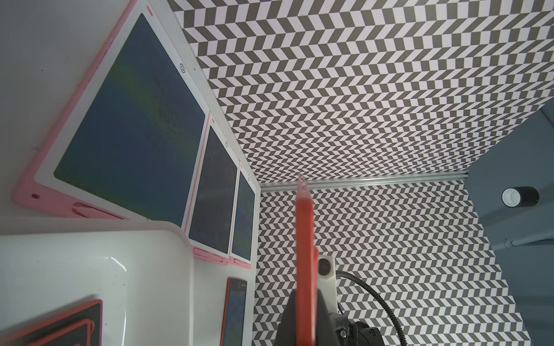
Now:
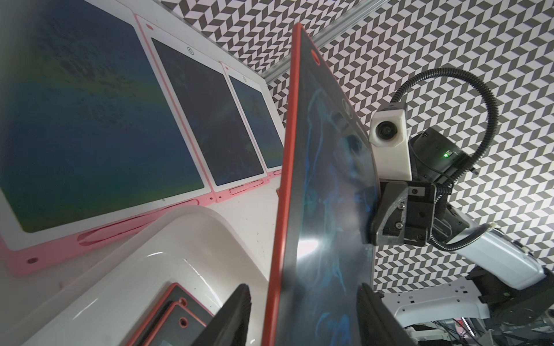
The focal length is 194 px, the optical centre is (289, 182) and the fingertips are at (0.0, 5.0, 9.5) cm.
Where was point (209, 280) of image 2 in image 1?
[128, 325]
